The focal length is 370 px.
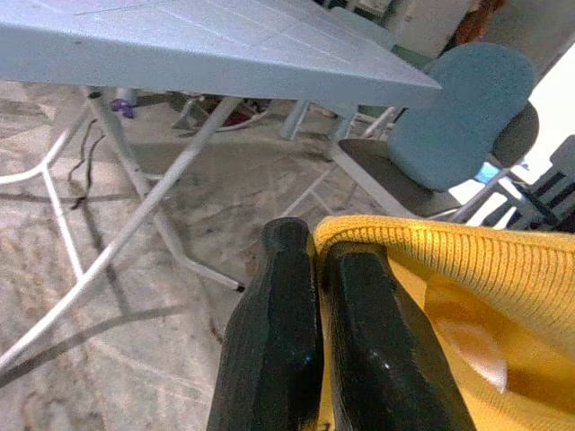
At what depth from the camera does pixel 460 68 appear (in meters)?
1.09

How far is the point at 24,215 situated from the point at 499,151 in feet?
4.36

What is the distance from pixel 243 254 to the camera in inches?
45.03

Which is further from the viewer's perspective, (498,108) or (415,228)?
(498,108)

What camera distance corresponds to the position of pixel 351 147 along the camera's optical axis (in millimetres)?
1095

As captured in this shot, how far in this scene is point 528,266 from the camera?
2.82 inches

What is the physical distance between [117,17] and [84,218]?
0.83 metres

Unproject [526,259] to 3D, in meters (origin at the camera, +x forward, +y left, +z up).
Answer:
(0.071, -0.046, -0.009)

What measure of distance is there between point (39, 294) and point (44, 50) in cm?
74.7

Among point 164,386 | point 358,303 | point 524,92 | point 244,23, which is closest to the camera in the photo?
point 358,303

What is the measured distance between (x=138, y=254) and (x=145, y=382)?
0.34 metres

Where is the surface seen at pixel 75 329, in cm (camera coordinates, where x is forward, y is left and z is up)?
(79.5, 47.0, -25.2)

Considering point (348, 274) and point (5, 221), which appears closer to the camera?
point (348, 274)

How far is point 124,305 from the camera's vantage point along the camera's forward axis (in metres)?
0.87

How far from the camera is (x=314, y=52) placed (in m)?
0.48

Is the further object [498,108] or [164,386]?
[498,108]

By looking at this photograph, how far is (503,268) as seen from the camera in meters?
0.07

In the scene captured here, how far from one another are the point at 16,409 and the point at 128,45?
71.9 cm

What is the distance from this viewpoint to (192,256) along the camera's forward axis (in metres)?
1.06

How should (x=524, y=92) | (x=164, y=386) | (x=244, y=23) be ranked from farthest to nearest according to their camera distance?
(x=524, y=92) → (x=164, y=386) → (x=244, y=23)

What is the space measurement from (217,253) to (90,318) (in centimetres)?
38.2

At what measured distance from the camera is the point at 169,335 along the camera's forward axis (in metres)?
0.86

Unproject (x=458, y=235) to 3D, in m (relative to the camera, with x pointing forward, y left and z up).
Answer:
(0.075, -0.034, -0.004)
